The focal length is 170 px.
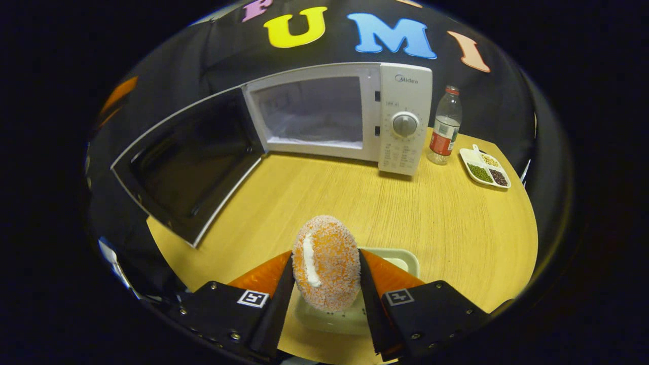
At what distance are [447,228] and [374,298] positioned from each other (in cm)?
22.7

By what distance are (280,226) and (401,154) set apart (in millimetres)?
259

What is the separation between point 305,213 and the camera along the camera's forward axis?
0.272m

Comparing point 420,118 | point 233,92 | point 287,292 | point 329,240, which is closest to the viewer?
point 287,292

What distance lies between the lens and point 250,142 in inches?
14.19

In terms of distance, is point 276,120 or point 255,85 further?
point 276,120

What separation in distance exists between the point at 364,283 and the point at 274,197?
0.827 ft

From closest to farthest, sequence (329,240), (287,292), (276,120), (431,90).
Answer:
(287,292) < (329,240) < (431,90) < (276,120)

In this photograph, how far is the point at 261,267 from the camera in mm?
102

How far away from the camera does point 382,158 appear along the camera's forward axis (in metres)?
0.297

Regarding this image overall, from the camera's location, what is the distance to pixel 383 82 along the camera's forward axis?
0.182 metres

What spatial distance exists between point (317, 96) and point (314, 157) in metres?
0.166

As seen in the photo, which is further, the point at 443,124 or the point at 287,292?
the point at 443,124

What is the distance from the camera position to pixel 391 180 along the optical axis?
1.021ft

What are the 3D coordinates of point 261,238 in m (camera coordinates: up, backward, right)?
(-0.097, -0.238, -0.105)

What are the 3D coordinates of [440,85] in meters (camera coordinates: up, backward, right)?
(0.447, -0.395, 0.454)

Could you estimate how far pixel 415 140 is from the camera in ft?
0.782

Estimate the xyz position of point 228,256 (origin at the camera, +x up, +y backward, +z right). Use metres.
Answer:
(-0.133, -0.212, -0.161)

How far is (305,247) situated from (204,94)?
3.358 ft

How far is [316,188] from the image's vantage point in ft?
1.028

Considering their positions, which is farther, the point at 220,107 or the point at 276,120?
the point at 276,120

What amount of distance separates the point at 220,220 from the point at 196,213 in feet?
0.178

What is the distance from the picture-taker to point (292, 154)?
0.409 metres
